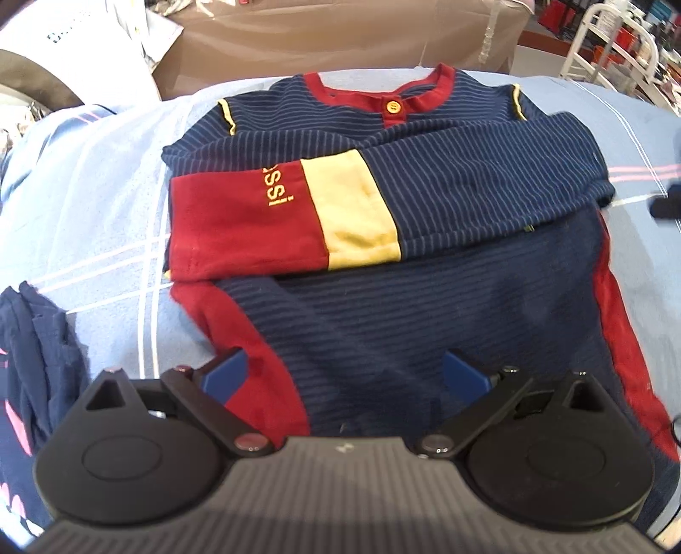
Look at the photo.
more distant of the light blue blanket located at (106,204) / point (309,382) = light blue blanket located at (106,204)
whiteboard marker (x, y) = not in the image
